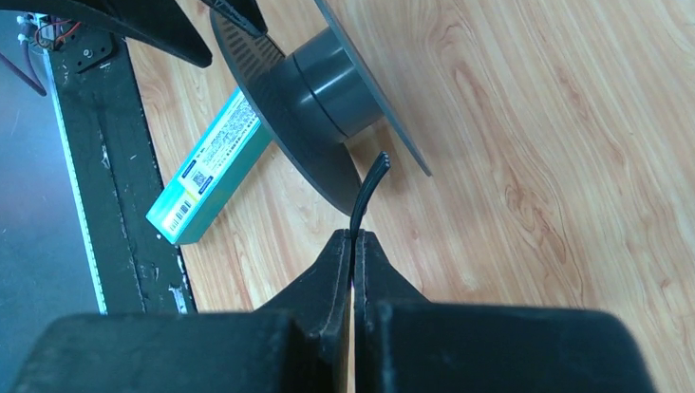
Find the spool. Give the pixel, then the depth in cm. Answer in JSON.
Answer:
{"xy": [333, 78], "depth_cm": 26.9}

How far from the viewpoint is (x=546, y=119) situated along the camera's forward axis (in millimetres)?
370

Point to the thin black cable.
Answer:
[369,182]

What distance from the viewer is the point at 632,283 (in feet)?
1.115

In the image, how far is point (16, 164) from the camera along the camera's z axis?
1.826ft

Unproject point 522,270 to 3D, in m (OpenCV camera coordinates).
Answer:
(0.159, 0.067, 0.366)

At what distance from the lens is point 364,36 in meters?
0.428

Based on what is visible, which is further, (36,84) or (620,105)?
(36,84)

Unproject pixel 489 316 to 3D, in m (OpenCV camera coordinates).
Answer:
(0.012, 0.010, 0.035)

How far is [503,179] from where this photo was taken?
37.7cm

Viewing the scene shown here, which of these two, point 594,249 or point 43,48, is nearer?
point 594,249

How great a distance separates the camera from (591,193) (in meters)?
0.354

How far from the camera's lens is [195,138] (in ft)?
1.577

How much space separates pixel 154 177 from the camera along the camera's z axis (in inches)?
19.35

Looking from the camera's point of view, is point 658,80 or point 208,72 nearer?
point 658,80

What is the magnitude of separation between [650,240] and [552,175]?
0.095m

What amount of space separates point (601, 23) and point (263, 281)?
0.413 meters

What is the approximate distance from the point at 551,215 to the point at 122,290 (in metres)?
0.480

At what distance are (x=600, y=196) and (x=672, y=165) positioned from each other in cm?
6.1
